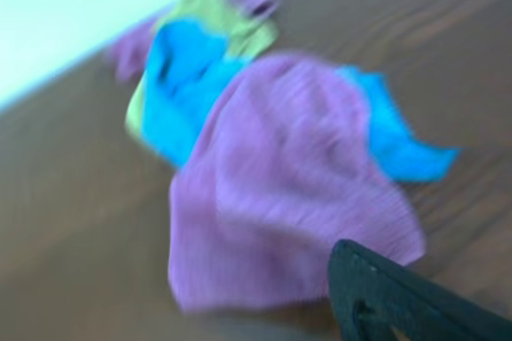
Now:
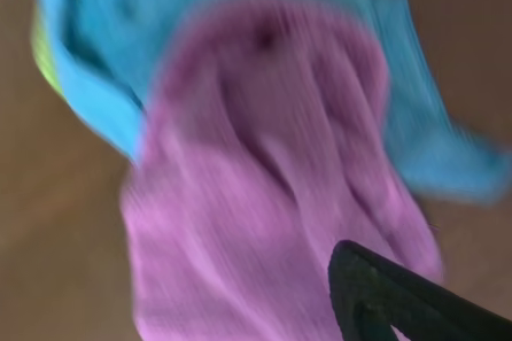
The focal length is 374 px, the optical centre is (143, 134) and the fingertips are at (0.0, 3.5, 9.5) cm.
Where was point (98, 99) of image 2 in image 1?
[169, 121]
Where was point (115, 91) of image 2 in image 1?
[183, 115]
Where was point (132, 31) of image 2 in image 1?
[202, 85]
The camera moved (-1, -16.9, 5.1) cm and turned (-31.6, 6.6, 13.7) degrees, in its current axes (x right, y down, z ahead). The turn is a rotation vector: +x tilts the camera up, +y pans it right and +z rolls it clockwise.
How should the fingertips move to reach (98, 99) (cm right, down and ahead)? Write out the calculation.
Match in image 1: (169, 121)
Lens distortion: small
With the camera's turn undone = (169, 121) rotated by (31.6, -6.6, -13.7) degrees = (93, -114)
Disparity in y = -114 - 99 = -213 px
Pixels from centre = -114 - 134 = -248 px
Depth = (focal length * move down - pixels from centre * move ahead) / disparity = (374 * (-16.9) - (-248) * 5.1) / (-213) = (-6320.6 - (-1264.8)) / (-213) = -5055.8 / (-213) = 23.7 cm
Right of the camera = (x - centre x) * depth / focal length = (98 - 143) * 23.7 / 374 = -2.9 cm
Down from the camera = (y - centre y) * depth / focal length = (99 - 134) * 23.7 / 374 = -2.2 cm
Offset = (right, down, depth) - fingertips = (-2.9, -2.2, 23.7) - (0.0, 3.5, 9.5) = (-2.9, -5.7, 14.2) cm
Between the fingers? no
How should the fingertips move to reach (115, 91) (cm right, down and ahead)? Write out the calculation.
Match in image 1: (183, 115)
Lens distortion: small
With the camera's turn undone = (183, 115) rotated by (31.6, -6.6, -13.7) degrees = (107, -126)
Disparity in y = -126 - 91 = -217 px
Pixels from centre = -126 - 134 = -260 px
Depth = (focal length * move down - pixels from centre * move ahead) / disparity = (374 * (-16.9) - (-260) * 5.1) / (-217) = (-6320.6 - (-1326)) / (-217) = -4994.6 / (-217) = 23.0 cm
Right of the camera = (x - centre x) * depth / focal length = (115 - 143) * 23.0 / 374 = -1.7 cm
Down from the camera = (y - centre y) * depth / focal length = (91 - 134) * 23.0 / 374 = -2.6 cm
Offset = (right, down, depth) - fingertips = (-1.7, -2.6, 23.0) - (0.0, 3.5, 9.5) = (-1.7, -6.1, 13.5) cm
Between the fingers? no
